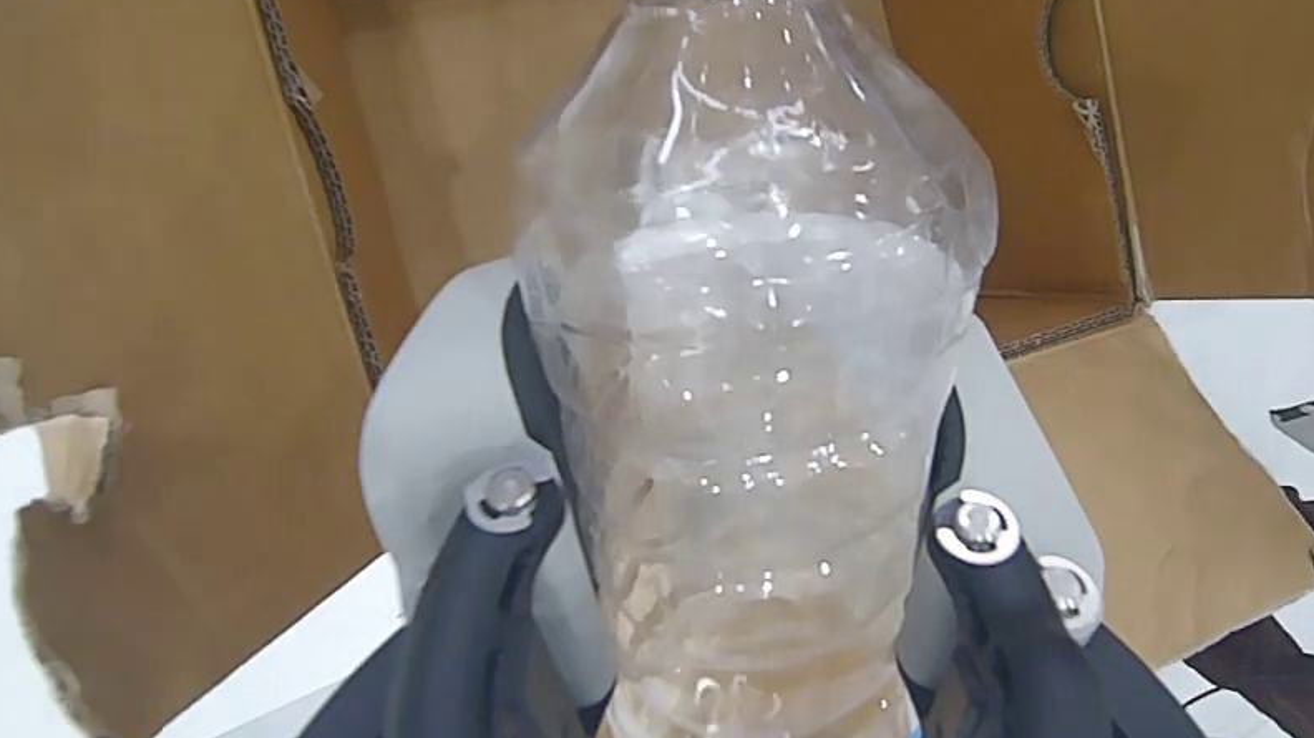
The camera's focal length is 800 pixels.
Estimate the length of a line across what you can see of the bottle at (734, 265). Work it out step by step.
Real size: about 5.9 cm
Edges: (519, 238), (976, 297)
Size in the image = sqrt((976 - 519)^2 + (297 - 238)^2) = 461 px
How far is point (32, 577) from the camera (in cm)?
13.2
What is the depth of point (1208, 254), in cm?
31.0
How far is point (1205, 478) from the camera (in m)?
0.29
